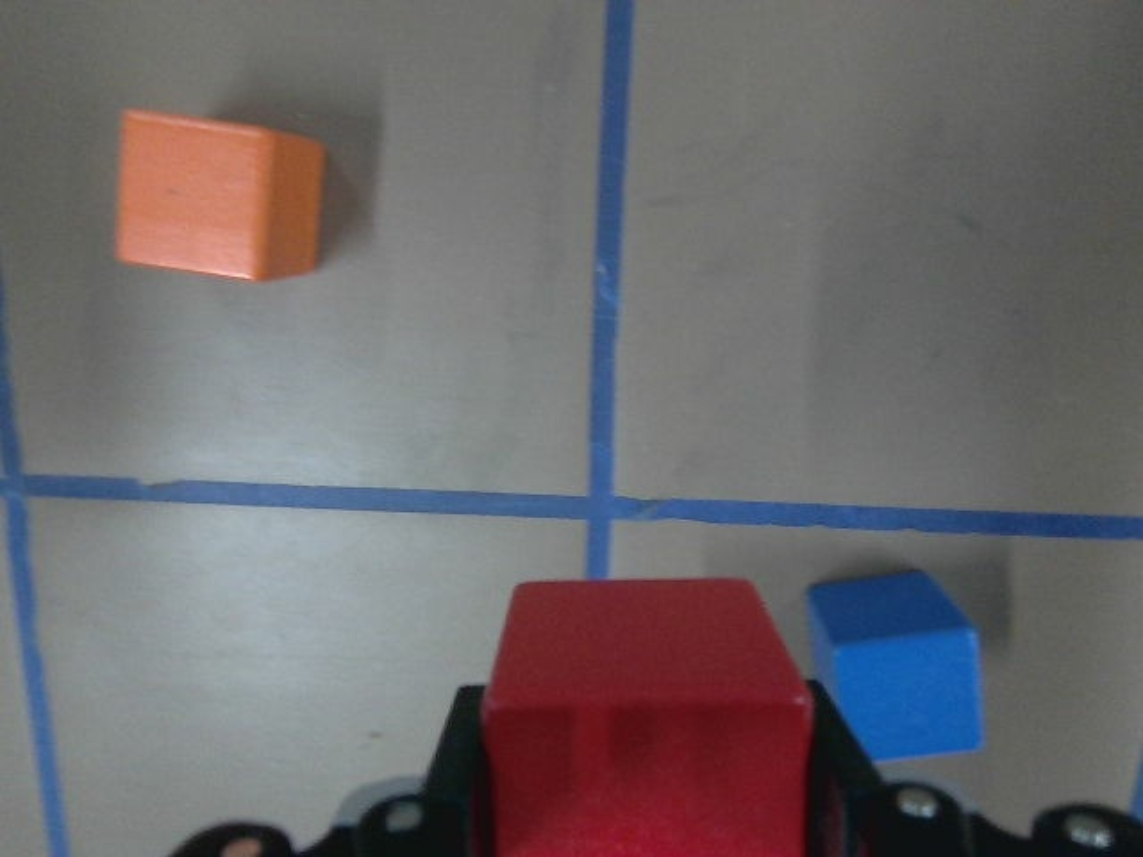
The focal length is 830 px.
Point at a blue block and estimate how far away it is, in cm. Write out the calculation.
Pixel: (895, 643)
Edges: (888, 576), (907, 755)
Size in the image = sqrt((907 - 888)^2 + (755 - 576)^2) = 180 px
True size ≈ 6.6 cm
Depth = focal length * true size / size in the image = 830 * 6.6 / 180 = 30.4 cm
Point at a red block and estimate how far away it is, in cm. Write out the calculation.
Pixel: (649, 709)
Edges: (484, 718), (811, 718)
Size in the image = 811 - 484 = 327 px
True size ≈ 4.9 cm
Depth = focal length * true size / size in the image = 830 * 4.9 / 327 = 12.4 cm
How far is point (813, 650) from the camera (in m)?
0.33
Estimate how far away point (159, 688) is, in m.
0.36
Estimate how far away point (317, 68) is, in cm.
29.8
